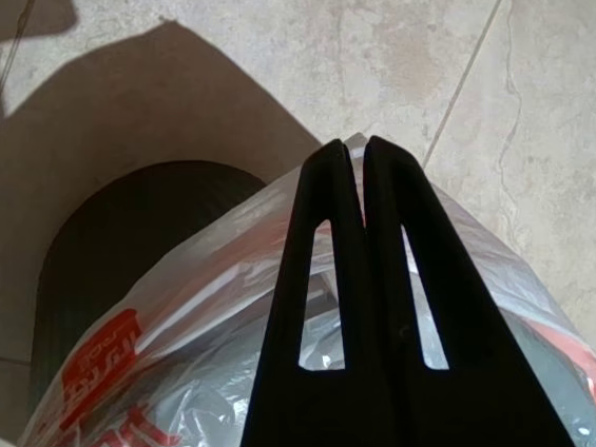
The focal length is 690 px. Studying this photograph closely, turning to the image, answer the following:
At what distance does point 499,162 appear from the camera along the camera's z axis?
1.839 feet

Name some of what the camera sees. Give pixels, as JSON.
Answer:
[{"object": "dark bin", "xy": [107, 257]}]

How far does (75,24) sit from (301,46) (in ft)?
0.486

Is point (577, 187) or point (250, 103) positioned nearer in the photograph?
point (250, 103)

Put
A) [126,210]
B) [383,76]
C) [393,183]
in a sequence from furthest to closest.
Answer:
[383,76] → [126,210] → [393,183]

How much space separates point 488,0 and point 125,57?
27.0cm

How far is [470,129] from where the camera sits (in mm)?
539

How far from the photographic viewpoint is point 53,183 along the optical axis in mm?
440

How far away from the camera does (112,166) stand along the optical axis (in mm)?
449

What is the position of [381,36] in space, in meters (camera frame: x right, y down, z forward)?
(0.059, -0.134, 0.484)

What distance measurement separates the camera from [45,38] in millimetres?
408

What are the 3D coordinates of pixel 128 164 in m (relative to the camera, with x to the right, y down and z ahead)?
(-0.113, -0.039, 0.452)

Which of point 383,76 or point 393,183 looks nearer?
point 393,183

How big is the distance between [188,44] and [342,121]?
0.411 ft

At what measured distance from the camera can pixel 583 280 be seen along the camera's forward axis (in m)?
0.645

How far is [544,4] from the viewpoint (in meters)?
0.523

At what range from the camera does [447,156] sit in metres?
0.540

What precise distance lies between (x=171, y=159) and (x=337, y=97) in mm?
126
